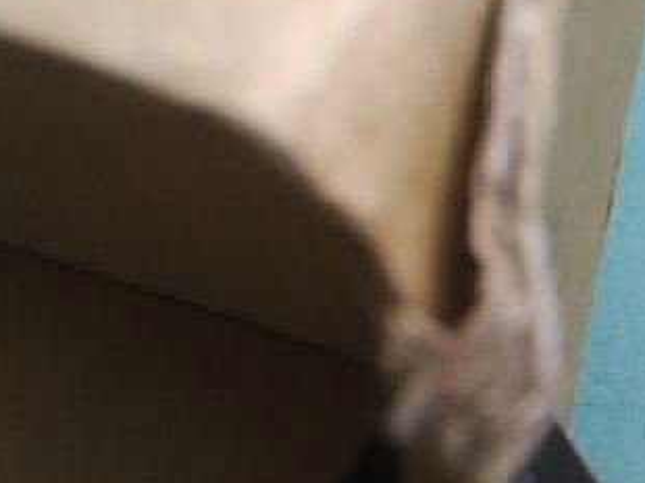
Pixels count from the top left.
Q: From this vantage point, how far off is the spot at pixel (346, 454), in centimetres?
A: I'd estimate 22.2 cm.
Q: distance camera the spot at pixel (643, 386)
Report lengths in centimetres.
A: Around 24.3 cm.
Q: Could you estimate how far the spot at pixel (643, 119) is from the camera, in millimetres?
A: Roughly 288 mm.
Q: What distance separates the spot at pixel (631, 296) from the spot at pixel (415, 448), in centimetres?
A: approx 17.0 cm
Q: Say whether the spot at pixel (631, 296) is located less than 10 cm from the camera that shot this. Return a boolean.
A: false
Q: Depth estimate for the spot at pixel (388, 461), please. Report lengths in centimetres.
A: Somewhere near 9.9 cm.
